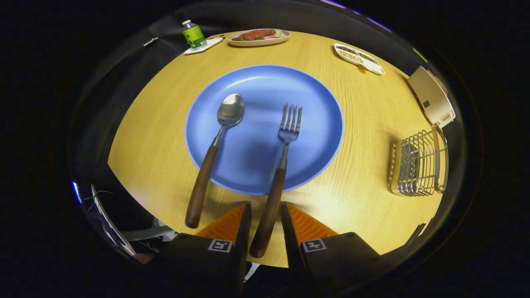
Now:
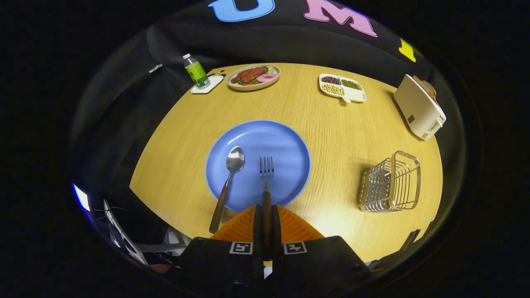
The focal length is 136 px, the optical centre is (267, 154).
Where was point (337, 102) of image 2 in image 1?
[355, 68]
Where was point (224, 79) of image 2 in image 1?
[223, 40]
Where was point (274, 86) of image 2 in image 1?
[283, 44]
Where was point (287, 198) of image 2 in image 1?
[309, 167]
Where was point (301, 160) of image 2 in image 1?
[325, 116]
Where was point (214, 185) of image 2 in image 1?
[197, 148]
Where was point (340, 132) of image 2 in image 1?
[364, 95]
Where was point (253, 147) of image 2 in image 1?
[258, 97]
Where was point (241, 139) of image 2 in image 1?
[242, 86]
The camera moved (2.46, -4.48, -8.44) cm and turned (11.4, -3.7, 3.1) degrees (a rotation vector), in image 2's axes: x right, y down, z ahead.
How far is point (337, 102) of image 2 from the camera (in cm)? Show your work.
Same point in image 1: (355, 68)
Lens distortion: too large to triangulate
Depth ~ 34.4 cm
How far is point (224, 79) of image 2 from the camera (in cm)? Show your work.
Same point in image 1: (223, 40)
Lens distortion: too large to triangulate
Depth ~ 51.0 cm
